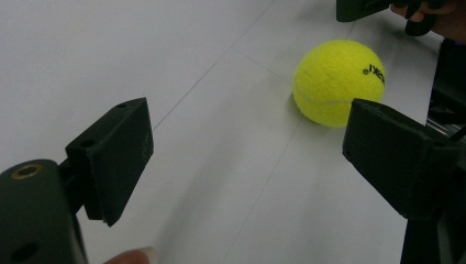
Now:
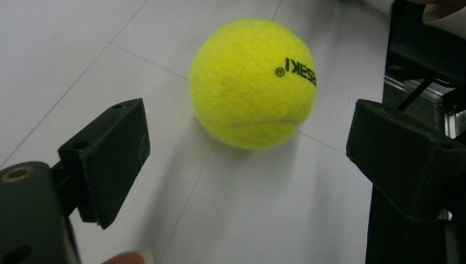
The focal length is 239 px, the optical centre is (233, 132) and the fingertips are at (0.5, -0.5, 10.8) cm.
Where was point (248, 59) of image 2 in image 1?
[346, 62]
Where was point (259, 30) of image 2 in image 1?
[353, 46]
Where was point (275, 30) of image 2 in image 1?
[363, 47]
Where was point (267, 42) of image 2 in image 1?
[359, 53]
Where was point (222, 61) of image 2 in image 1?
[329, 61]
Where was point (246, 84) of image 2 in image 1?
[344, 76]
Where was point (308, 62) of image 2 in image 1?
[381, 69]
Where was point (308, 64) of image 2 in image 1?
[381, 70]
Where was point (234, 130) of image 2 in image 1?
[328, 106]
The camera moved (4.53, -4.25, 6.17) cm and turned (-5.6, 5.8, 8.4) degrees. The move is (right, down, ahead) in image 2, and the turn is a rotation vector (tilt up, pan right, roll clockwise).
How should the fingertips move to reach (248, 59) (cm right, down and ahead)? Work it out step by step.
In image 1: (346, 62)
Lens distortion: small
Corrected for the turn = (346, 62) rotated by (5.6, -5.8, -8.4) degrees = (308, 25)
Shift in x = 308 - 248 = 60 px
Pixels from centre = 308 - 233 = 75 px
Depth = (focal length * move right - pixels from centre * move ahead) / shift = (239 * 4.53 - 75 * 6.17) / 60 = (1082.67 - 462.75) / 60 = 619.92 / 60 = 10.3 cm
Right of the camera = (x - centre x) * depth / focal length = (248 - 233) * 10.3 / 239 = 0.6 cm
Down from the camera = (y - centre y) * depth / focal length = (59 - 132) * 10.3 / 239 = -3.1 cm
From the fingertips = (right, down, depth) - fingertips = (0.6, -3.1, 10.3) - (0.5, -0.5, 10.8) = (0.1, -2.6, -0.5) cm
Would closing now pinch that exact spot? no
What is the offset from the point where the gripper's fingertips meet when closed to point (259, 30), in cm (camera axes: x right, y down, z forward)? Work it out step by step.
In image 1: (353, 46)
Lens distortion: small
Corrected for the turn = (353, 46) rotated by (5.6, -5.8, -8.4) degrees = (313, 8)
Shift in x = 313 - 259 = 54 px
Pixels from centre = 313 - 233 = 80 px
Depth = (focal length * move right - pixels from centre * move ahead) / shift = (239 * 4.53 - 80 * 6.17) / 54 = (1082.67 - 493.6) / 54 = 589.07 / 54 = 10.9 cm
Right of the camera = (x - centre x) * depth / focal length = (259 - 233) * 10.9 / 239 = 1.2 cm
Down from the camera = (y - centre y) * depth / focal length = (30 - 132) * 10.9 / 239 = -4.7 cm
From the fingertips = (right, down, depth) - fingertips = (1.2, -4.7, 10.9) - (0.5, -0.5, 10.8) = (0.7, -4.2, 0.1) cm
Would closing now pinch that exact spot? no
